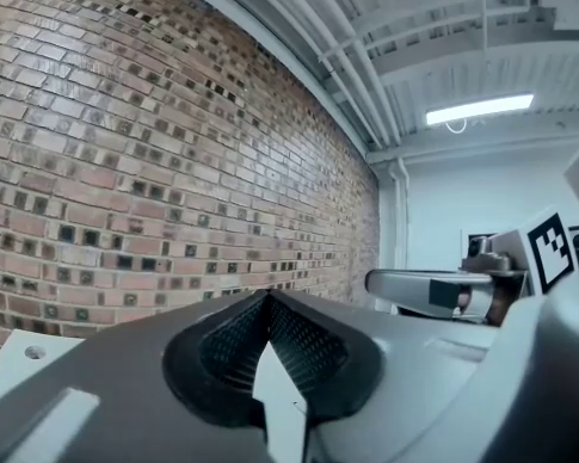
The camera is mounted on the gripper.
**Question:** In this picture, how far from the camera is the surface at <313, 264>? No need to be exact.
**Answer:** 50 inches.

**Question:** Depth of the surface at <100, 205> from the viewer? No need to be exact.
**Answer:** 14 inches.

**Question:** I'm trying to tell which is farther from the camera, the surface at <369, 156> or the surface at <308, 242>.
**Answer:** The surface at <369, 156>.

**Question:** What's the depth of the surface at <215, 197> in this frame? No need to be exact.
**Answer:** 26 inches.

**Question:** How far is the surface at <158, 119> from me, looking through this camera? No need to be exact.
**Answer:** 18 inches.

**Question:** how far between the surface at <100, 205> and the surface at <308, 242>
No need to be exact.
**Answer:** 43 inches.

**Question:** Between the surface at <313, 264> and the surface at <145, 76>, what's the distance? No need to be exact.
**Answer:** 54 inches.

